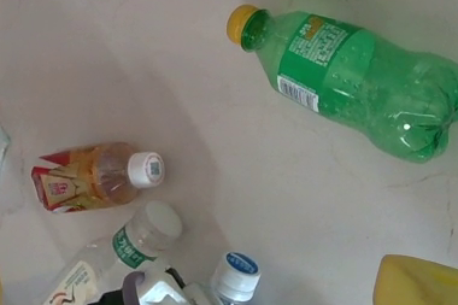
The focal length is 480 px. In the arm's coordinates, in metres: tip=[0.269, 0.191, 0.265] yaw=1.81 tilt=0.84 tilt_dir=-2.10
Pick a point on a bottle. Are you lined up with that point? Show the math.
Bottle: pixel (401, 95)
Going straight down, the gripper lands at: (441, 186)
Error right in the image ~ -0.008 m
Error up in the image ~ 0.052 m
Image right, in the arm's axes = (cos(yaw), sin(yaw)) = (cos(1.81), sin(1.81)) = (-0.237, 0.972)
Image up, in the arm's axes = (-sin(yaw), cos(yaw)) = (-0.972, -0.237)
Move = error right * image right + error up * image up = -0.008 * (-0.237, 0.972) + 0.052 * (-0.972, -0.237) = (-0.049, -0.020) m
Target = tip + move = (0.269, 0.191) + (-0.049, -0.020) = (0.220, 0.171) m
Distance to move = sqrt((-0.049)**2 + (-0.020)**2) = 0.053 m
Lined up (within 0.02 m)? 0.053 >= 0.02, so no
